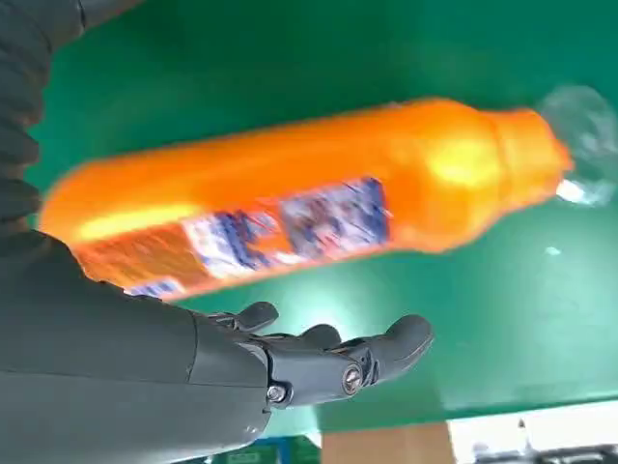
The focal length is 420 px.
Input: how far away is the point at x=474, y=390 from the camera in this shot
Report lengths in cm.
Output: Maybe 46.6 cm.
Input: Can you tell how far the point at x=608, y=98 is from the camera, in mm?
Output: Close to 193 mm.
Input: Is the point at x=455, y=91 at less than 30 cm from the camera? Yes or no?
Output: yes
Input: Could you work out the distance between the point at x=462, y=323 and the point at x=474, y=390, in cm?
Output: approx 16.6 cm
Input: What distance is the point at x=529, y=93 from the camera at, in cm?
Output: Roughly 19.1 cm.
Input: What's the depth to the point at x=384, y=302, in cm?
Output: The point at x=384, y=302 sits about 31.7 cm away.
